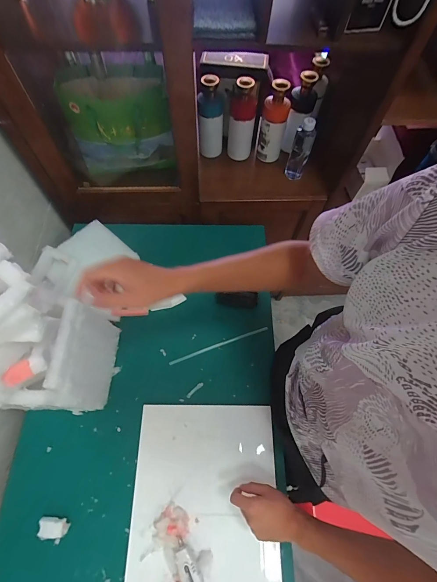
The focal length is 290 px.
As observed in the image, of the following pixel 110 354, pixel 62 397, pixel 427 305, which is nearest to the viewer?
pixel 427 305

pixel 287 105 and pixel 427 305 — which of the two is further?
pixel 287 105

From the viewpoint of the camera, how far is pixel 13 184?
0.72 metres

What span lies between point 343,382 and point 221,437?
1.390 feet

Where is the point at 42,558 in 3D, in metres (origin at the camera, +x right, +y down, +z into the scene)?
(-0.341, 0.521, 0.560)

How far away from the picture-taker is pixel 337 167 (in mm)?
915

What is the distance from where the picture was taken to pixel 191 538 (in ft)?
1.87

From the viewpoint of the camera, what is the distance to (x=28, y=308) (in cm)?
38.6

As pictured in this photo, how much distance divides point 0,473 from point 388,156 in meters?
1.61

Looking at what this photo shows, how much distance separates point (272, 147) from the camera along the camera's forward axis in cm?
92.7

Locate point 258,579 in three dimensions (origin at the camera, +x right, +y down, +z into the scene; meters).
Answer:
(0.079, 0.569, 0.569)

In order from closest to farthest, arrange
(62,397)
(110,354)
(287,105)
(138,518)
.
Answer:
(62,397)
(138,518)
(110,354)
(287,105)

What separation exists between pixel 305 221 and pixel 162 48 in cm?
63.8

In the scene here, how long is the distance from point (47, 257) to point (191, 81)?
55.4 cm

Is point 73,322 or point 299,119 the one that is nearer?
point 73,322

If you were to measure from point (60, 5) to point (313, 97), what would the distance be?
0.69m

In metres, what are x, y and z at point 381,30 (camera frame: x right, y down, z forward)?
(0.313, -0.501, 0.554)

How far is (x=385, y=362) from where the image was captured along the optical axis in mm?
264

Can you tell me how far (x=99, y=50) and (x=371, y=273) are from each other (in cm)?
79.1

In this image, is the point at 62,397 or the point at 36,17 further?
the point at 36,17

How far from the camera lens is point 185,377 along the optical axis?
0.72 m

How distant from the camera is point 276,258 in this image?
45.0 centimetres

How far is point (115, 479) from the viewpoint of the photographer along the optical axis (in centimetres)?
62.8
